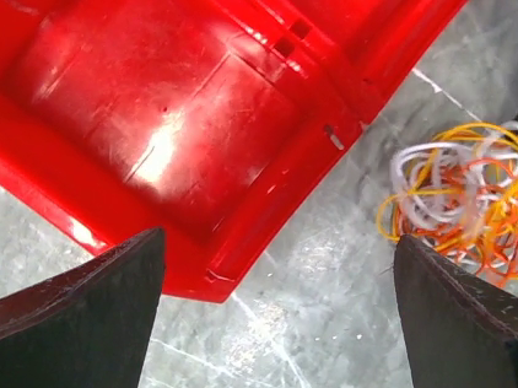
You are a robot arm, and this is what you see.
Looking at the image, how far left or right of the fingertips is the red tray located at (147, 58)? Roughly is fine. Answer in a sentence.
Taken left-right from the claw, the red tray located at (147, 58) is located 78 mm left.
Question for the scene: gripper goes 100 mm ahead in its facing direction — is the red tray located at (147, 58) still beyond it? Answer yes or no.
Yes.
